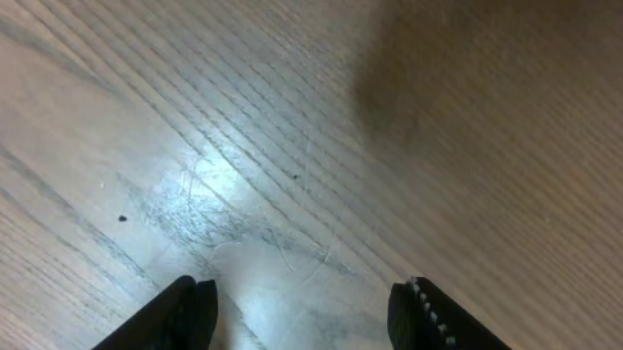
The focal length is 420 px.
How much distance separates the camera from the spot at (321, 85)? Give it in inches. 7.5 in
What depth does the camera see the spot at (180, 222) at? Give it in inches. 8.4 in
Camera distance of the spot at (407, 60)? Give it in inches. 7.3 in
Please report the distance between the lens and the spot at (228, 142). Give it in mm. 200 mm
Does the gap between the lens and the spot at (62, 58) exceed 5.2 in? yep
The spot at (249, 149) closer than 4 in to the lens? nope
